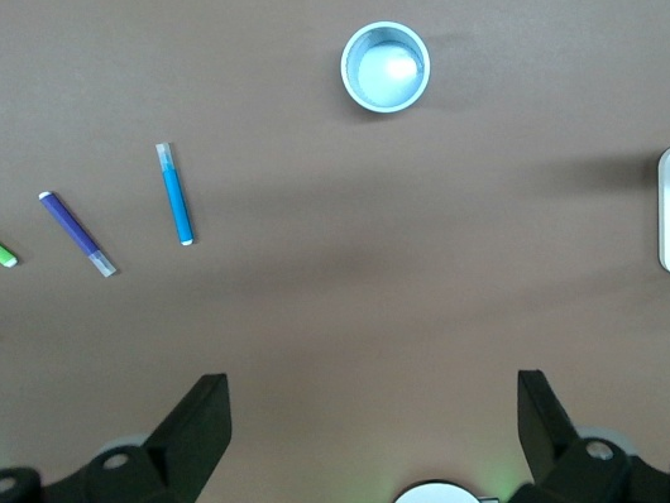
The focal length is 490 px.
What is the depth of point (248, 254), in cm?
63.8
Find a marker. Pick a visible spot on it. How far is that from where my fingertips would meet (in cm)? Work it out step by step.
Where the fingertips would meet: pixel (374, 379), depth ≈ 16.4 cm
Marker: pixel (58, 211), depth ≈ 61.8 cm
Forward = object depth − fingertip depth = 61.8 − 16.4 = 45.4 cm
Right of the fingertips ≈ -43.2 cm
Down from the fingertips ≈ -4.7 cm
Total distance = √(forward² + right² + down²) = √(45.4² + (-43.2)² + (-4.7)²) = 62.8 cm
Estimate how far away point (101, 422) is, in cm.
69.5
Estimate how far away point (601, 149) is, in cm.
60.1
